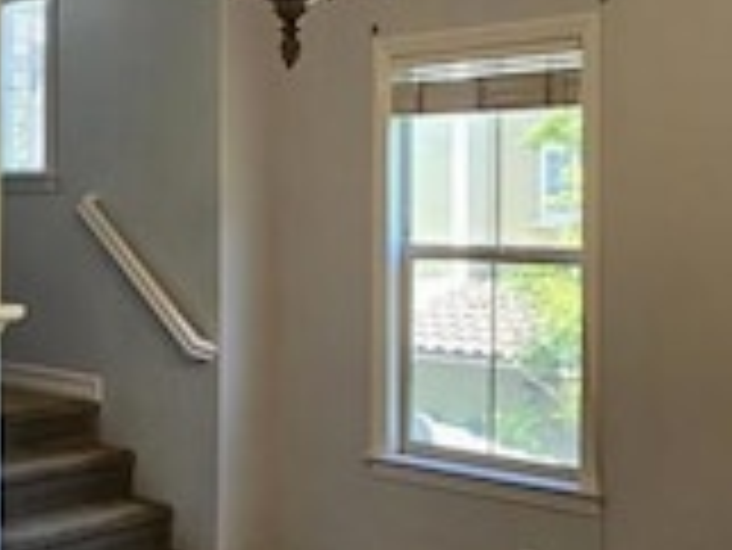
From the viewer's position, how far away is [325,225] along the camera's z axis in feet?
15.2

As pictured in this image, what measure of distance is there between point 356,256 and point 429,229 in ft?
0.91

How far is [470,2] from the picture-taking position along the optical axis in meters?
4.20

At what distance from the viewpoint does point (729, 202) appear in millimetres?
3650

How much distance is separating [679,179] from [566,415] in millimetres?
867

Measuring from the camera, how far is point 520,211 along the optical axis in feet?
13.8

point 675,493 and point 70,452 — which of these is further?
point 70,452

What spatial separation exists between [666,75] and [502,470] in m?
1.38

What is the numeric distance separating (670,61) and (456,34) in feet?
2.53

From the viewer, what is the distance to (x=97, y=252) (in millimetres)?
5059

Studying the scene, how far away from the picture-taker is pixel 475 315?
4.33 m

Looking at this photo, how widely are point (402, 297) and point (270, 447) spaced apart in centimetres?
82

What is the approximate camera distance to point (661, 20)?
148 inches

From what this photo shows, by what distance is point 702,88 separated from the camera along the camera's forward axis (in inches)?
145

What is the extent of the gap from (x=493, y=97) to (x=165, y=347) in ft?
5.13

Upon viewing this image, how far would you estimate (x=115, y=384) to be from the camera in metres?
5.00

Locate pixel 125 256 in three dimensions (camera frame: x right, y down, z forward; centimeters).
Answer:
(-91, -7, 486)

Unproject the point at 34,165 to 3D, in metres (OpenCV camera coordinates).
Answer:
(-1.41, -0.47, 5.42)

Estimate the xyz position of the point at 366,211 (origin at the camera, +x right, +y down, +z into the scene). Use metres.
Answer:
(0.00, -0.23, 4.48)
